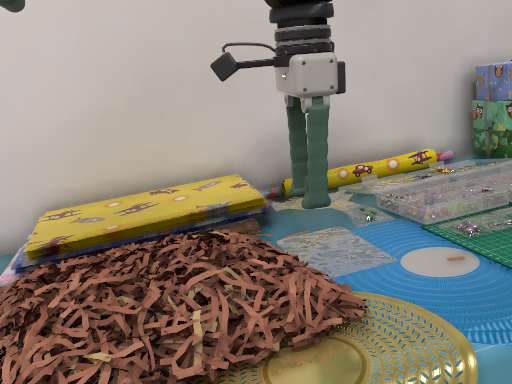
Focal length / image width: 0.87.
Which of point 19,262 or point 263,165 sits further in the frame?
point 263,165

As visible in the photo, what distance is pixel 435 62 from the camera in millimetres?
890

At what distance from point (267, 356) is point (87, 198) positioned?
0.519 m

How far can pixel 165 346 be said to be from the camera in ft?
1.150

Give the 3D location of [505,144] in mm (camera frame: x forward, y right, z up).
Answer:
(837, 465, 88)

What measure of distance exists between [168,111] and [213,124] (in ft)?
0.267

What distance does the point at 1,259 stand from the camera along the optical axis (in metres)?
0.727

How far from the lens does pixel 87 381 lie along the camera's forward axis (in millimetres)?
332

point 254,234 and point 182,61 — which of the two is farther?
point 182,61

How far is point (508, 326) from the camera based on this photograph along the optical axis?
35.3 centimetres

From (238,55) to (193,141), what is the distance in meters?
0.170

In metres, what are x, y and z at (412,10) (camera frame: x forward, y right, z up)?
(0.856, 0.298, 0.345)

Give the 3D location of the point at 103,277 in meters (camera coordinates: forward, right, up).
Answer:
(0.464, -0.157, -0.088)

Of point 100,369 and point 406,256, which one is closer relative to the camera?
point 100,369

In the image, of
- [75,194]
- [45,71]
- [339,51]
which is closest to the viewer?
[45,71]

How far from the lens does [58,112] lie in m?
0.731

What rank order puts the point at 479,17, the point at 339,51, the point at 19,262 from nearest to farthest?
the point at 19,262
the point at 339,51
the point at 479,17

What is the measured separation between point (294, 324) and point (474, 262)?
21.9cm

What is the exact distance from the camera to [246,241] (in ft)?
1.655

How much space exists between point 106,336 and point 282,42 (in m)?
0.343

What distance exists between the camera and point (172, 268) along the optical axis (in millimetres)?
445

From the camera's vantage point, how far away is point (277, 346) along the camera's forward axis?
1.151 ft

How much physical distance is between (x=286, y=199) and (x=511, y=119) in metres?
0.436
